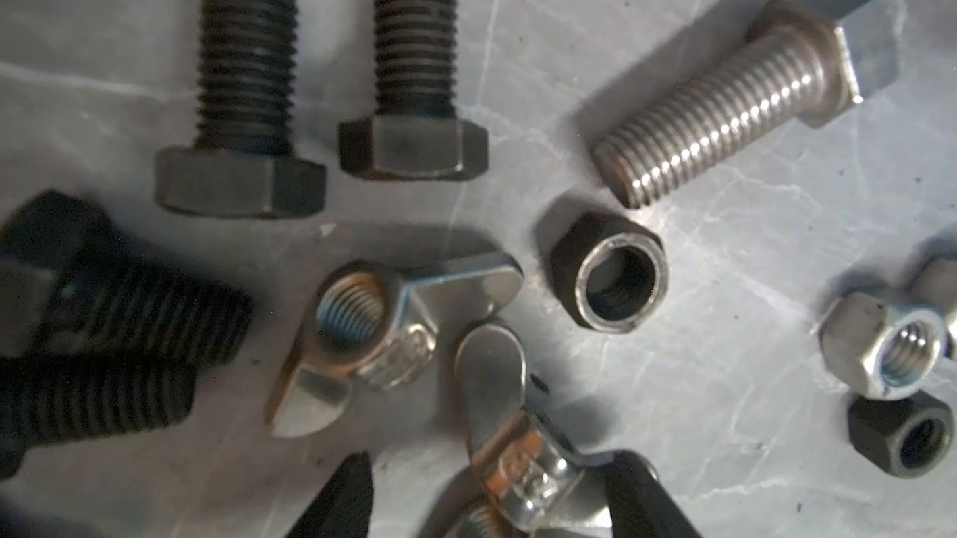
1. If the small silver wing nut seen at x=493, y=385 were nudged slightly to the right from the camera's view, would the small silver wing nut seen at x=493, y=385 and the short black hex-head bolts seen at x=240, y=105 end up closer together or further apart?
further apart
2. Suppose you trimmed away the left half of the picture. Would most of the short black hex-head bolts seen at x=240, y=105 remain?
no
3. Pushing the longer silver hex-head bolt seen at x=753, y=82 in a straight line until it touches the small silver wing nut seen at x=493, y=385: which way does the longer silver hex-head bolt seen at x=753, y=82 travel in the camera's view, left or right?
left
